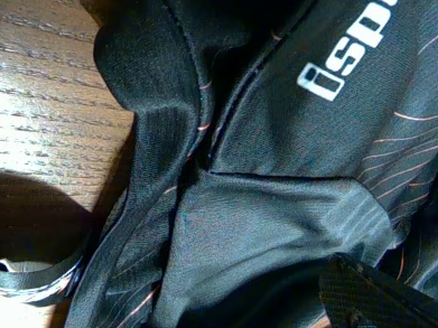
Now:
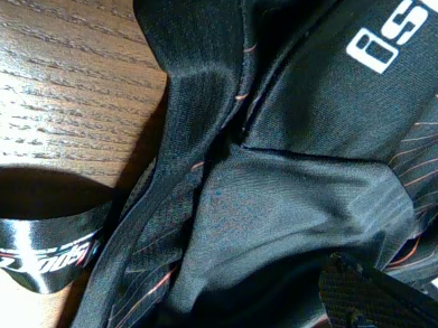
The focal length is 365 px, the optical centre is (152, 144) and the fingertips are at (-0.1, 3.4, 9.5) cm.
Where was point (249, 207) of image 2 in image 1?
[223, 227]
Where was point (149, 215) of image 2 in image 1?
[125, 239]
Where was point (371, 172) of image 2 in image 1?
[339, 188]
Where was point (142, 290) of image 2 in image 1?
[125, 311]
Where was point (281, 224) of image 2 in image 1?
[258, 241]
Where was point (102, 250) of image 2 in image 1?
[82, 276]
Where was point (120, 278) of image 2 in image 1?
[101, 300]
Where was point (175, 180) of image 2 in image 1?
[148, 206]
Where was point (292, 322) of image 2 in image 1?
out of view
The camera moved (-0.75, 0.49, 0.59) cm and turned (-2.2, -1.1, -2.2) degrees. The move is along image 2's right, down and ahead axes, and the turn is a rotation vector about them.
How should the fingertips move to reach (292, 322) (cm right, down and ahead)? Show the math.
In image 1: out of view, so can't triangulate
Depth ≈ 17.4 cm
Right of the camera ≈ 6.8 cm
Down from the camera ≈ 8.6 cm
From the fingertips = (right, down, depth) - fingertips = (6.8, 8.6, 17.4) - (-0.1, 3.4, 9.5) = (6.9, 5.2, 7.9) cm
Between the fingers? no
